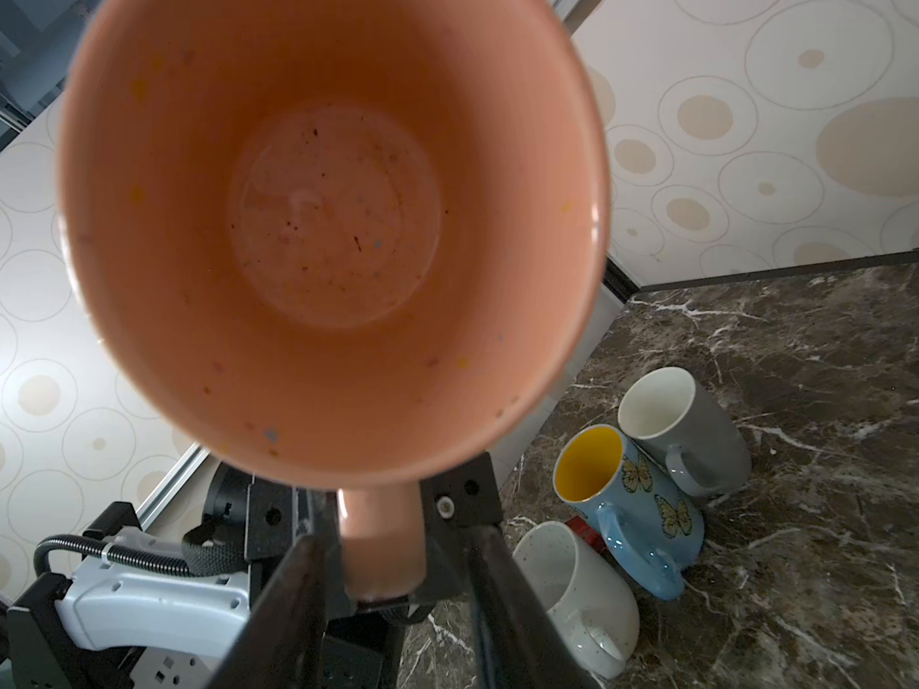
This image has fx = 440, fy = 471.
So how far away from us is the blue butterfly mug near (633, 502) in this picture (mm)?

388 millimetres

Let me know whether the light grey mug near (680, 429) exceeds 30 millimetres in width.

yes

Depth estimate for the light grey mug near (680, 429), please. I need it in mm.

388 millimetres

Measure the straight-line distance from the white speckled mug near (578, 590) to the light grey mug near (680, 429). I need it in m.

0.159 metres

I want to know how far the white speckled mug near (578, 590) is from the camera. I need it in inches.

14.9 inches

